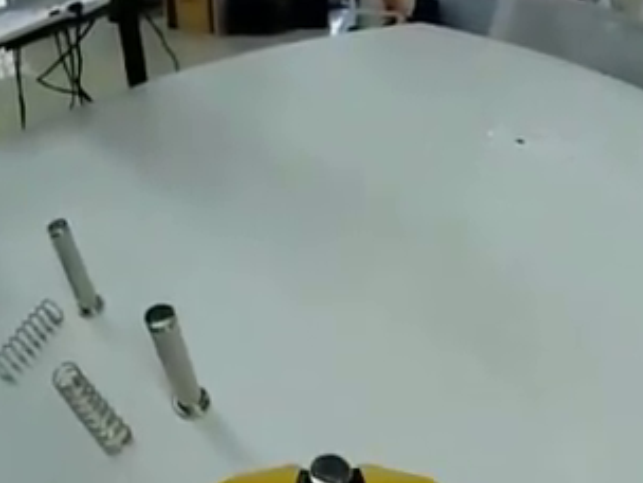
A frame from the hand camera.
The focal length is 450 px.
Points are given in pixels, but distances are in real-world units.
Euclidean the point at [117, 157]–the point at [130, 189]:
7.8 cm
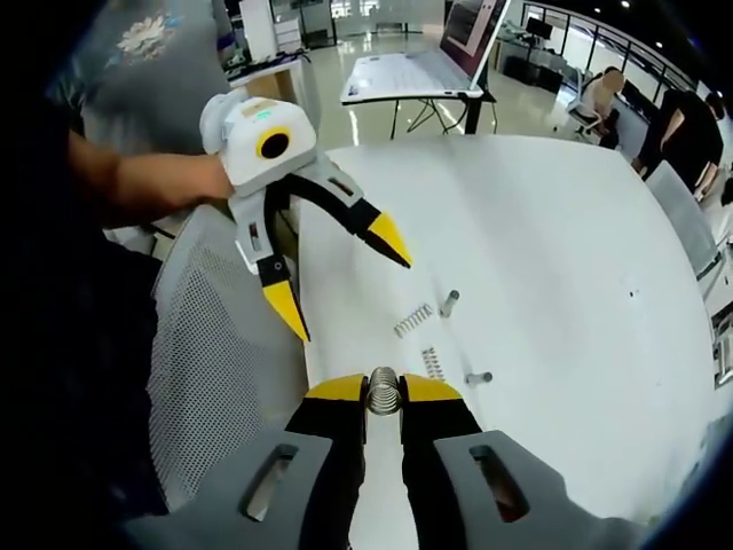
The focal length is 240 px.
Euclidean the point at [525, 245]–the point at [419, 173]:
23.5 cm
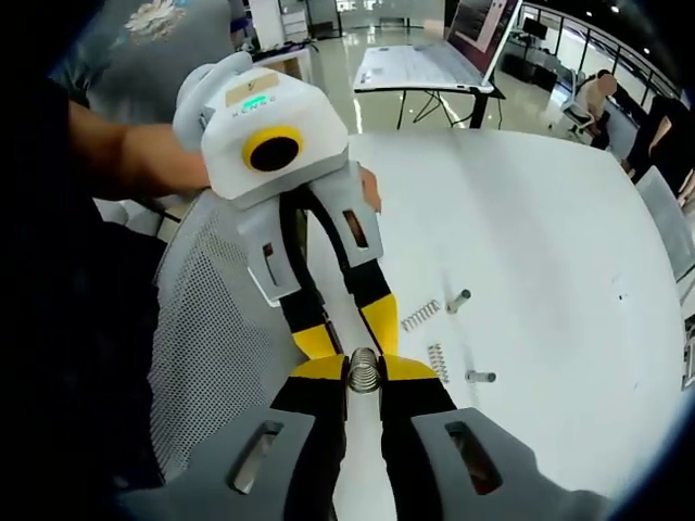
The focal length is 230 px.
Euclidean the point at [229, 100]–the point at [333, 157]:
6.3 cm
